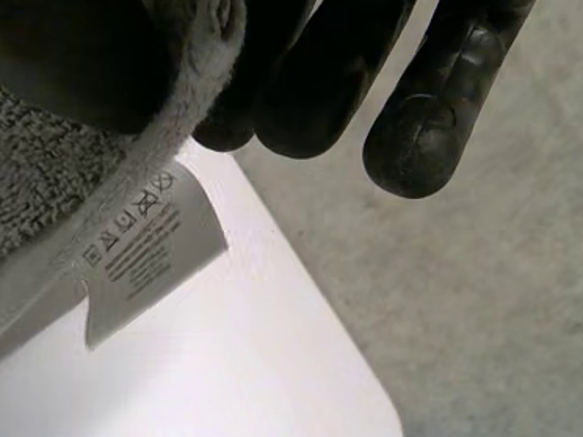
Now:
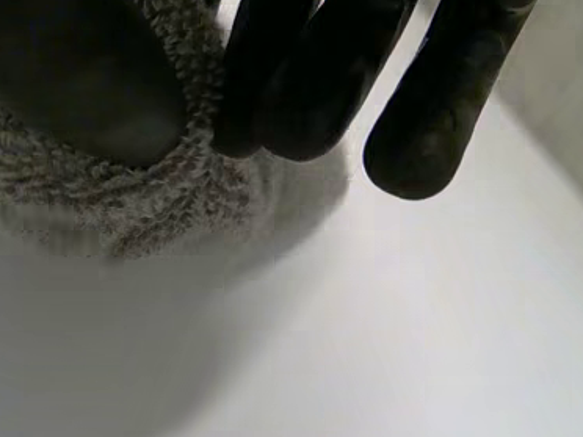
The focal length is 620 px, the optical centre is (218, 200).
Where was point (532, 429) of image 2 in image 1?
[99, 432]
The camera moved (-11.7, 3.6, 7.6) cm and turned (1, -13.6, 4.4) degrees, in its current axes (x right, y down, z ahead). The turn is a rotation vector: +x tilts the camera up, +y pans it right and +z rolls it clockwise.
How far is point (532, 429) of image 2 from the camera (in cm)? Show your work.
Same point in image 1: (99, 432)
Lens distortion: small
With the camera's turn undone = (99, 432) rotated by (-1, 13.6, -4.4) degrees = (266, 444)
Shift in x = 266 − 532 = -266 px
Pixels from centre = 266 − 218 = 48 px
Depth = (focal length × move right − pixels from centre × move ahead) ÷ shift = (620 × (-11.7) − 48 × 7.6) ÷ (-266) = (-7254 − 364.8) ÷ (-266) = -7618.8 ÷ (-266) = 28.6 cm
